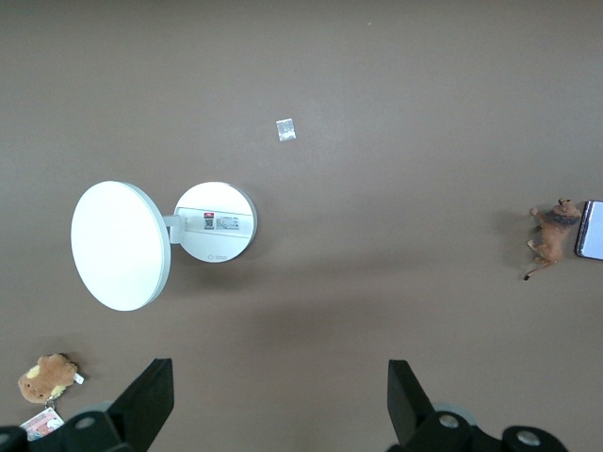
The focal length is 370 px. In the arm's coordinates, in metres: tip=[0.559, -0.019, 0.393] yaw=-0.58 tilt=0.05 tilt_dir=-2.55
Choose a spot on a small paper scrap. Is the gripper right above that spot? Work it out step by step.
Small paper scrap: at (285, 131)
Where the gripper would land: (303, 235)
Offset right in the picture ~ -0.025 m
Offset up in the picture ~ 0.156 m
Picture right, in the arm's axes = (cos(yaw), sin(yaw)) = (cos(-0.58), sin(-0.58)) = (0.836, -0.548)
Picture up, in the arm's axes = (-sin(yaw), cos(yaw)) = (0.548, 0.836)
Move = offset right * picture right + offset up * picture up = -0.025 * (0.836, -0.548) + 0.156 * (0.548, 0.836) = (0.065, 0.144) m
New position = tip + move = (0.559, -0.019) + (0.065, 0.144) = (0.624, 0.125) m
Length of the move = sqrt(0.065**2 + 0.144**2) = 0.158 m
Lined up (within 0.02 m)? 0.158 >= 0.02, so no
